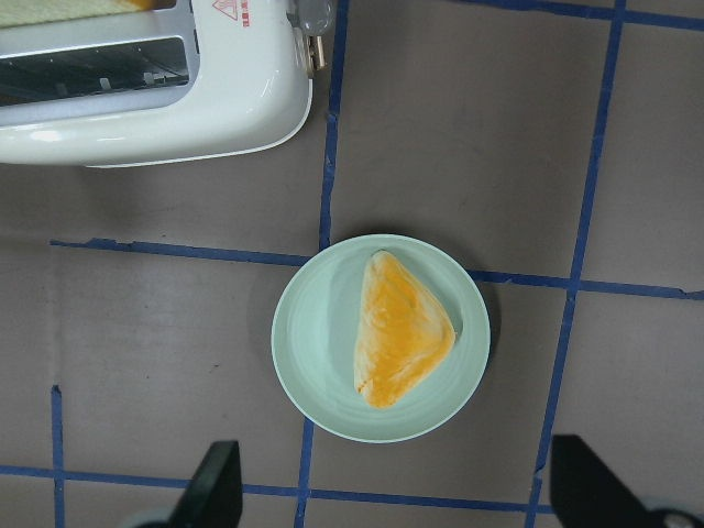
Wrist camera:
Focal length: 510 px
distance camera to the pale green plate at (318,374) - 48.8 cm
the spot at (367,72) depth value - 44.3 cm
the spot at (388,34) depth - 43.8 cm
